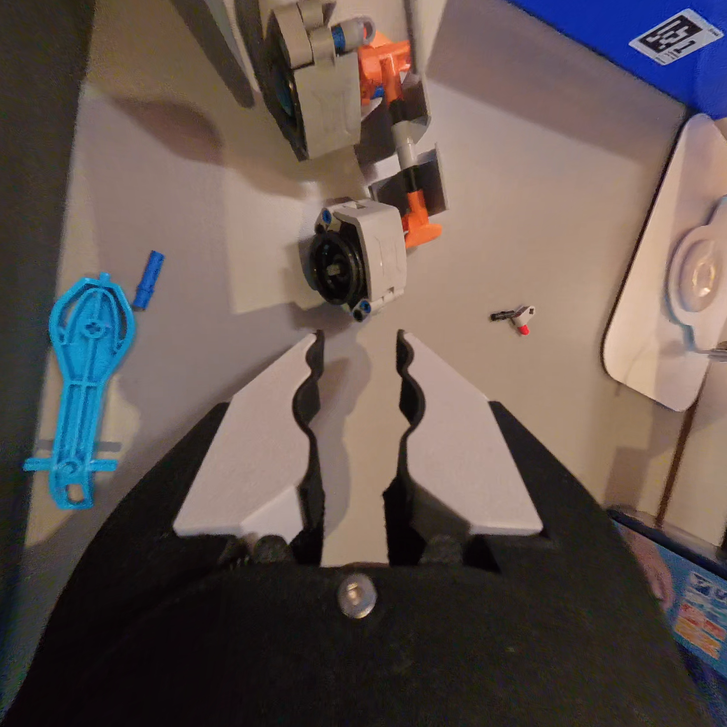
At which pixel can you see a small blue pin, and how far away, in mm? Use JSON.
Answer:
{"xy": [149, 279], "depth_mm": 136}

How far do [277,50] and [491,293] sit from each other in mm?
165

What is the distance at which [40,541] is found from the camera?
0.138 m

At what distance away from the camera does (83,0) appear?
116 mm

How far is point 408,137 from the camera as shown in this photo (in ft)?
0.460

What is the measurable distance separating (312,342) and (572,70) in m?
0.254

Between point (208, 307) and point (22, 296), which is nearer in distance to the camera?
point (22, 296)

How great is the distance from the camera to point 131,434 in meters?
0.146

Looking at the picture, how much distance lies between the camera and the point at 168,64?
132 millimetres

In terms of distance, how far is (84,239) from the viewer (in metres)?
0.129

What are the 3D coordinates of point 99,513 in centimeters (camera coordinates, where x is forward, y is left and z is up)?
(14.5, 11.7, -6.7)

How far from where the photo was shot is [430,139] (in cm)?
18.3

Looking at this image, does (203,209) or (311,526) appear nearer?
(203,209)

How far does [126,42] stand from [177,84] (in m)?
0.019

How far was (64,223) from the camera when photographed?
12.7 cm

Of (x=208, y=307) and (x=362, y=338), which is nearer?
(x=208, y=307)

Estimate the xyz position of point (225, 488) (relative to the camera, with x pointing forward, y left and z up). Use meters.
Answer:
(0.068, 0.029, -0.026)

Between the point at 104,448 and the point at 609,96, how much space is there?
370 millimetres

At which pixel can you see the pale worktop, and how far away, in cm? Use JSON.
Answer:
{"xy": [542, 227], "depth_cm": 22.6}
